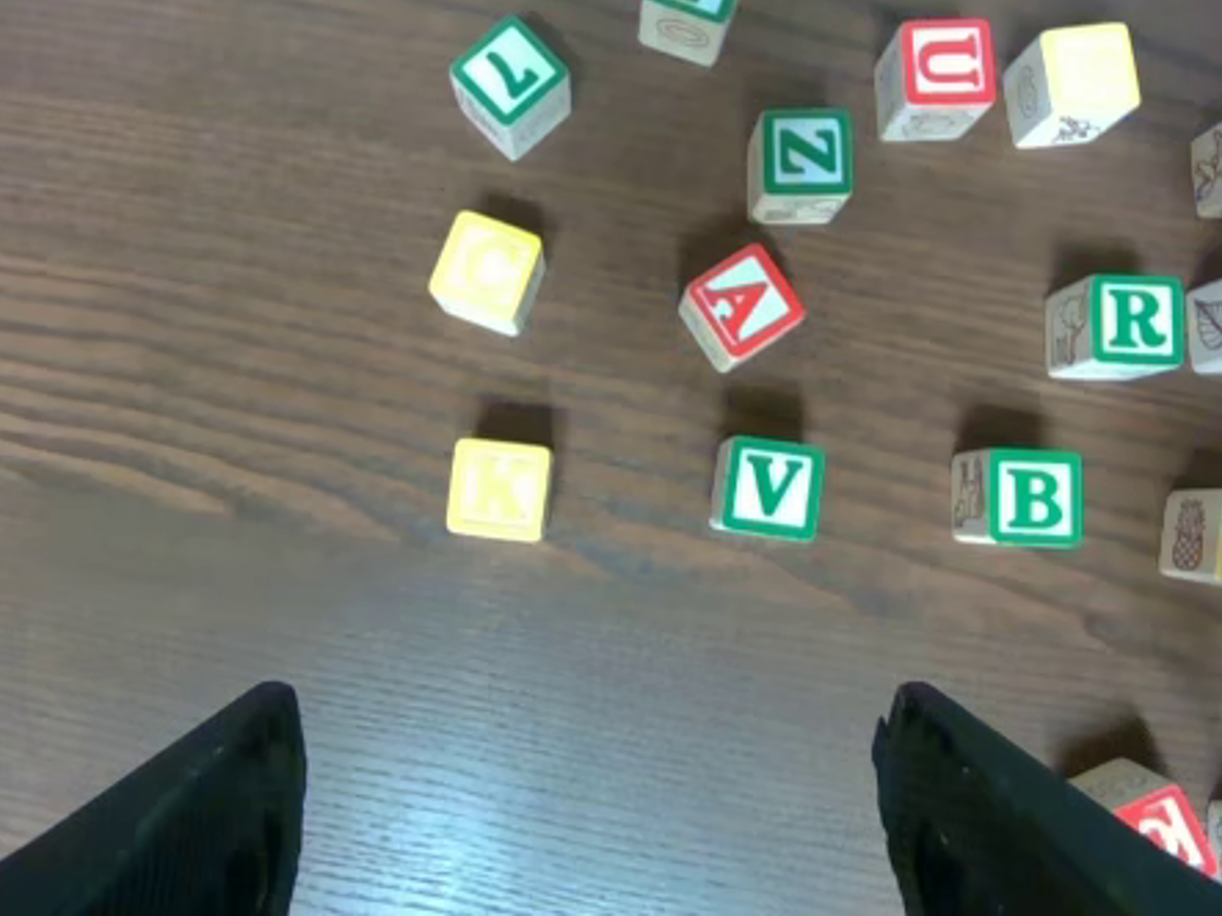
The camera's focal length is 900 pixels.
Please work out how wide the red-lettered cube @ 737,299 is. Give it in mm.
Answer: 35
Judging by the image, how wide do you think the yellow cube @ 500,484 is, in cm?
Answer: 3.1
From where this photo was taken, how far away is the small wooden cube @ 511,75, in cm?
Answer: 29.8
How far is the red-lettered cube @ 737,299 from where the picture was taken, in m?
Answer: 0.290
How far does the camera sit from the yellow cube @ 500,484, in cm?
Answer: 28.5
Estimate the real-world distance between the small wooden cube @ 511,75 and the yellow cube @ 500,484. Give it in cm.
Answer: 13.6
